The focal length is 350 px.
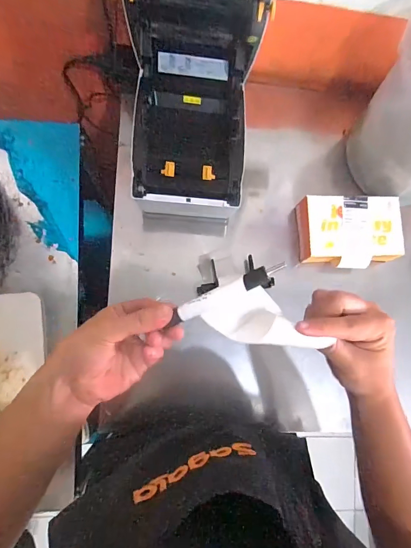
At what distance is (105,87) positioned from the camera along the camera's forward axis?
734mm

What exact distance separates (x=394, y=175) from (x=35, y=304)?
2.103ft

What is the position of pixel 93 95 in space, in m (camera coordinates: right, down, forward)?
(-0.220, -0.348, 0.746)

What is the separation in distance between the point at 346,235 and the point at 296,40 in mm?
349

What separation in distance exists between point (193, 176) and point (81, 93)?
33.9 cm

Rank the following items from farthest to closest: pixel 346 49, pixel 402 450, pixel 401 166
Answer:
pixel 346 49 → pixel 401 166 → pixel 402 450

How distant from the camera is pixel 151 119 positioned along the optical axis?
0.581m

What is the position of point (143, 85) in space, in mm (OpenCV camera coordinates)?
(-95, -290, 584)

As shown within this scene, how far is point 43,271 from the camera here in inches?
24.11

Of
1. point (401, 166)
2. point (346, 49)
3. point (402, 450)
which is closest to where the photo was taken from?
point (402, 450)

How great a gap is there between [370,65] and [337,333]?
54.8 cm

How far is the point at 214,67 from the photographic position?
609 millimetres

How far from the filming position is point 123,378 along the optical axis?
1.104 ft

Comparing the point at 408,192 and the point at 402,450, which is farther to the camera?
the point at 408,192

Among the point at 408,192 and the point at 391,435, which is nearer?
the point at 391,435

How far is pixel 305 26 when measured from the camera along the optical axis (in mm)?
625

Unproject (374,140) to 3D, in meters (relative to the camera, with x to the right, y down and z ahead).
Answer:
(0.278, -0.216, 0.576)

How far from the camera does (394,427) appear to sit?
0.334 m

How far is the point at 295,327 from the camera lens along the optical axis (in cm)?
29.1

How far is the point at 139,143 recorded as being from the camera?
575mm

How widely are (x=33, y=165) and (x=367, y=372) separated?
0.622 meters

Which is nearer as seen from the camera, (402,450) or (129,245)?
(402,450)

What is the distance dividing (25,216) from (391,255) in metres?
0.641
